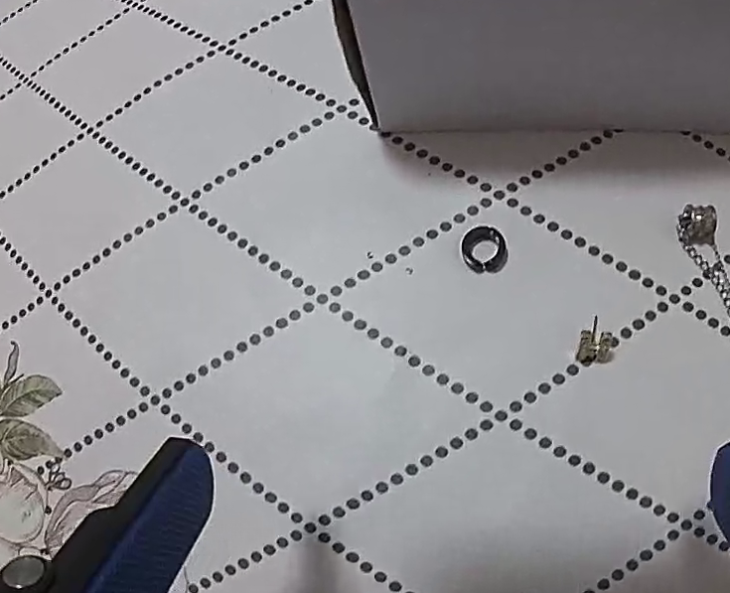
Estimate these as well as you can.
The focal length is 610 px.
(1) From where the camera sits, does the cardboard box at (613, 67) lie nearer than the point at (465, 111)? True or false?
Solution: true
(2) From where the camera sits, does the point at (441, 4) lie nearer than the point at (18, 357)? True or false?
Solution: true
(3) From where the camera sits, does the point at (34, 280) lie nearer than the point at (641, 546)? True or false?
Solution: false
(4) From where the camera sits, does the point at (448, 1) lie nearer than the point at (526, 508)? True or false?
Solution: true
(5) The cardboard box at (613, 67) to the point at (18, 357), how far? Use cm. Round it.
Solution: 22 centimetres
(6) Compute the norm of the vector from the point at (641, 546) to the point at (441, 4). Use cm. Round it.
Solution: 16 centimetres
